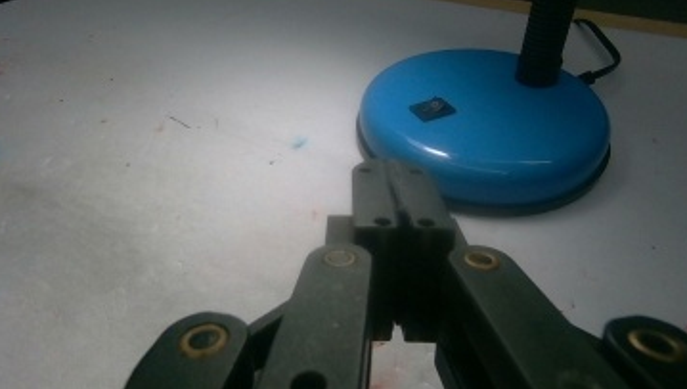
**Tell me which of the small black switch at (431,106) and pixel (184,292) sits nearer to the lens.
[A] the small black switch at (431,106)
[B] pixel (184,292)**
[B] pixel (184,292)

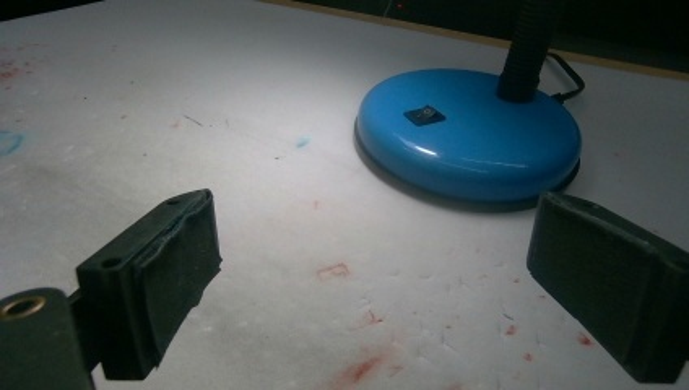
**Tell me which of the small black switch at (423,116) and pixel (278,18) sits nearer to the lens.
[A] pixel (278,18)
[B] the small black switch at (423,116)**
[B] the small black switch at (423,116)

